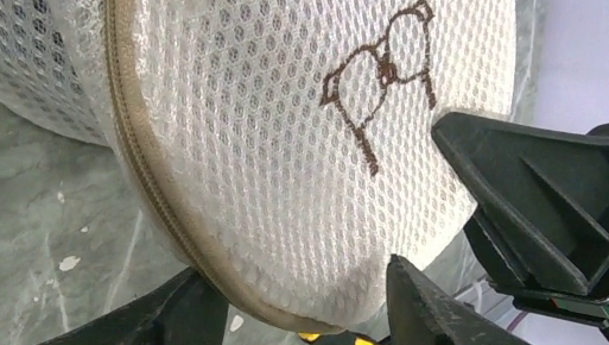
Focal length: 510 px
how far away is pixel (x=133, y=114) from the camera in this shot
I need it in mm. Close to 108 mm.
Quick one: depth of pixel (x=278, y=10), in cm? Maybe 12.9 cm.
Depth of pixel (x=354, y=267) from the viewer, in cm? 15.7 cm.
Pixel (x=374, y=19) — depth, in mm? About 154 mm from the camera.
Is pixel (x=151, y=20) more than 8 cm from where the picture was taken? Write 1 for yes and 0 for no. 1
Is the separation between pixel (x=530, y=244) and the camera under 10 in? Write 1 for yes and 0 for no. 1
